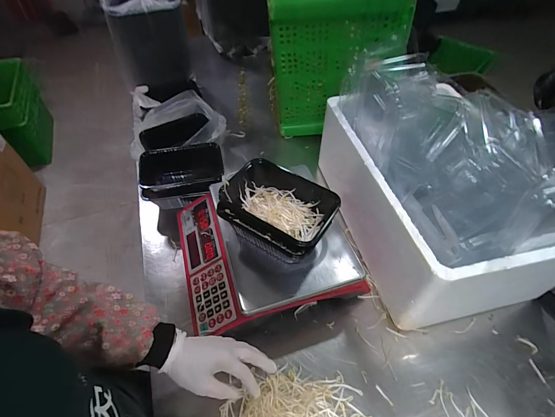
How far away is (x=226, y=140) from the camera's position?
968 mm

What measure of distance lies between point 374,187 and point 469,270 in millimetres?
209

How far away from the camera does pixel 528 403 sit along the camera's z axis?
506 millimetres

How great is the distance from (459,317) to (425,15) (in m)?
1.054

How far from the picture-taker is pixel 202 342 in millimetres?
458

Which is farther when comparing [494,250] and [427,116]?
[427,116]

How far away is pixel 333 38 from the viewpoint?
2.450ft

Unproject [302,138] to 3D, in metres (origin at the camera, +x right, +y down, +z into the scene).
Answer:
(0.074, -0.207, 0.934)

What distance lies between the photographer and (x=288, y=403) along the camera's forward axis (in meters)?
0.495

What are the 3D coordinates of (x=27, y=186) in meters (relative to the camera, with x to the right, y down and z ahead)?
(-1.284, -0.114, 1.618)

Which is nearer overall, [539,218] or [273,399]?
[539,218]

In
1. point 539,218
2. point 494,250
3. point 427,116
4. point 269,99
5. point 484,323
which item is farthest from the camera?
point 269,99

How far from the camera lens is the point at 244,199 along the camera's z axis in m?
0.570

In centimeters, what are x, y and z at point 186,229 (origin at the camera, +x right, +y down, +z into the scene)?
(-19.1, 4.4, 66.3)

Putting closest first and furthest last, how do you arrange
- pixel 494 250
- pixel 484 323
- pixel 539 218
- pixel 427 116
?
pixel 539 218
pixel 494 250
pixel 427 116
pixel 484 323

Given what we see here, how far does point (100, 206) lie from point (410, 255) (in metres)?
1.748

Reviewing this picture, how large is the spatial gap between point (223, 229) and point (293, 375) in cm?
28.1

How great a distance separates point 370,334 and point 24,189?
5.915 feet

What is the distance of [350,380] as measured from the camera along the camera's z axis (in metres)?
0.531

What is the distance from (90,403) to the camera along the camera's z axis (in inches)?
11.26

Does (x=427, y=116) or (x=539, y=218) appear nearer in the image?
(x=539, y=218)

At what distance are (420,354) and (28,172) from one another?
199.3 centimetres

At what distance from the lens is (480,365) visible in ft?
1.781
